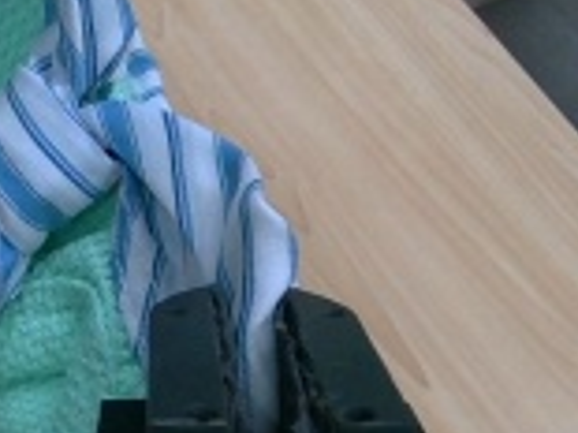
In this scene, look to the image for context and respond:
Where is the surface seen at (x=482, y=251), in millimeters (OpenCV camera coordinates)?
(79, 15, 349)

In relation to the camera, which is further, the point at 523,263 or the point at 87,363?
the point at 523,263

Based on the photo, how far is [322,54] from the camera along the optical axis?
1.216 feet

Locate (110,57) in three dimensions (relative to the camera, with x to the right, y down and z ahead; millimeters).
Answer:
(-27, -24, 124)

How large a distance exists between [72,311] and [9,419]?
0.057ft

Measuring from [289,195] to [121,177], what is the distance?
8.32 inches

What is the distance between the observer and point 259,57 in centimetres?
35.0

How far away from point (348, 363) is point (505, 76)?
0.367 meters

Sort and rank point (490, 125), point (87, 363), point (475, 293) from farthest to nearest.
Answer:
point (490, 125)
point (475, 293)
point (87, 363)

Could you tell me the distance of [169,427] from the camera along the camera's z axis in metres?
0.070

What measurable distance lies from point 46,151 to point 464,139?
0.305 meters

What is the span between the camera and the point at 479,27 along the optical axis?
0.439 metres

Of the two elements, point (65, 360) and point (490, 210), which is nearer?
point (65, 360)

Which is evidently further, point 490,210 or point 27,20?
point 490,210

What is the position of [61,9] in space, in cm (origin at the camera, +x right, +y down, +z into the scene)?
(-3.4, -3.0, 11.9)

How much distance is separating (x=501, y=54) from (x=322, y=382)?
1.257 ft

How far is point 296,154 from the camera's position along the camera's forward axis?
1.078 ft

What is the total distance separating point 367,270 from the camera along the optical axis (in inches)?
12.32

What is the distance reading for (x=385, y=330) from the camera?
0.986 feet

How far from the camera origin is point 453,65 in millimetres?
411

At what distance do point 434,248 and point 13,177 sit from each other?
10.05 inches

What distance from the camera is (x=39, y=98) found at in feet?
0.355

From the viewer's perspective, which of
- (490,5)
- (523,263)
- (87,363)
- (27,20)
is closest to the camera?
(87,363)
